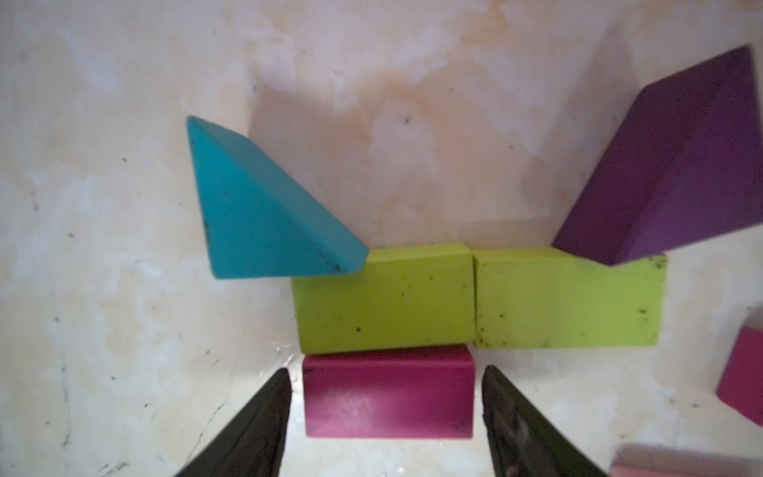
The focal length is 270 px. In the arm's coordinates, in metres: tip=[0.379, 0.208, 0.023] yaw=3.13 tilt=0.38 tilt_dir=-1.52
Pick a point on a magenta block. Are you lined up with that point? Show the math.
Magenta block: pixel (388, 392)
Where the gripper would land: (385, 387)
Gap right in the image ≈ 0.001 m
Gap up in the image ≈ -0.001 m
Image right, in the arm's axes = (cos(yaw), sin(yaw)) = (cos(3.13), sin(3.13)) = (-1.000, 0.012)
Image up, in the arm's axes = (-sin(yaw), cos(yaw)) = (-0.012, -1.000)
Move = gap right * image right + gap up * image up = 0.001 * (-1.000, 0.012) + (-0.001) * (-0.012, -1.000) = (-0.001, 0.001) m
New position = tip + move = (0.379, 0.208) + (-0.001, 0.001) = (0.378, 0.209) m
Length of the move = sqrt((-0.001)^2 + 0.001^2) = 0.001 m
Lined up (within 0.02 m)? 0.001 < 0.02, so yes
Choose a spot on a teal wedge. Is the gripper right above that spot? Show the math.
Teal wedge: pixel (255, 215)
Where the gripper would land: (385, 387)
Gap right in the image ≈ -0.035 m
Gap up in the image ≈ 0.057 m
Image right, in the arm's axes = (cos(yaw), sin(yaw)) = (cos(3.13), sin(3.13)) = (-1.000, 0.012)
Image up, in the arm's axes = (-sin(yaw), cos(yaw)) = (-0.012, -1.000)
Move = gap right * image right + gap up * image up = -0.035 * (-1.000, 0.012) + 0.057 * (-0.012, -1.000) = (0.034, -0.057) m
New position = tip + move = (0.379, 0.208) + (0.034, -0.057) = (0.413, 0.151) m
Length of the move = sqrt(0.034^2 + (-0.057)^2) = 0.066 m
Lined up (within 0.02 m)? 0.066 >= 0.02, so no
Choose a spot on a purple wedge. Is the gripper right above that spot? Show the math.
Purple wedge: pixel (676, 173)
Where the gripper would land: (385, 387)
Gap right in the image ≈ 0.074 m
Gap up in the image ≈ 0.068 m
Image right, in the arm's axes = (cos(yaw), sin(yaw)) = (cos(3.13), sin(3.13)) = (-1.000, 0.012)
Image up, in the arm's axes = (-sin(yaw), cos(yaw)) = (-0.012, -1.000)
Move = gap right * image right + gap up * image up = 0.074 * (-1.000, 0.012) + 0.068 * (-0.012, -1.000) = (-0.075, -0.067) m
New position = tip + move = (0.379, 0.208) + (-0.075, -0.067) = (0.304, 0.141) m
Length of the move = sqrt((-0.075)^2 + (-0.067)^2) = 0.101 m
Lined up (within 0.02 m)? 0.101 >= 0.02, so no
